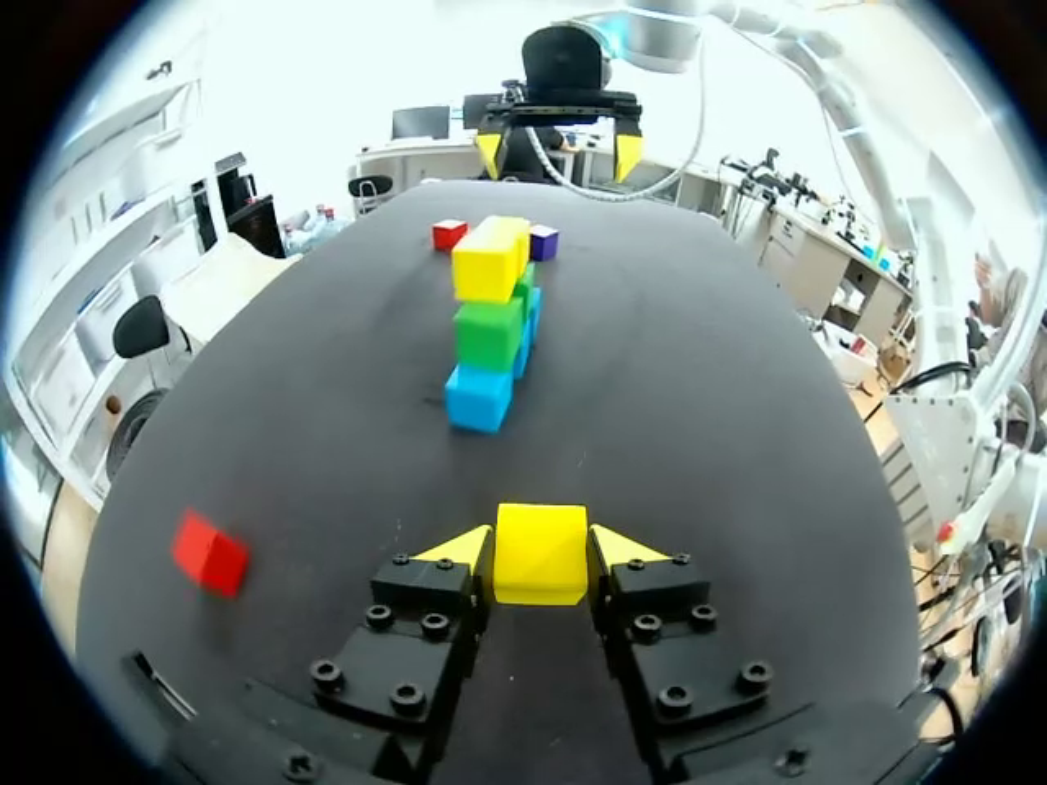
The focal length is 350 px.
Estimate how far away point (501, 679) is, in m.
0.109
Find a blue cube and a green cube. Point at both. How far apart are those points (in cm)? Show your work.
Blue cube: at (478, 396), depth ≈ 17.8 cm
Green cube: at (488, 327), depth ≈ 16.9 cm
Offset across the image ≈ 3.5 cm
Depth offset = 17.8 - 16.9 = 0.9 cm
Distance = √(offset across the image² + depth offset²) = √(3.5² + 0.9²) = 3.6 cm
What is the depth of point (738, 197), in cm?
184.3
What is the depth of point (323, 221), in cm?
153.7
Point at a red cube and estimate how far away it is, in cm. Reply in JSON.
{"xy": [449, 229], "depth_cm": 34.7}
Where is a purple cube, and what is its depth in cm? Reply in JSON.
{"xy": [543, 237], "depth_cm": 33.8}
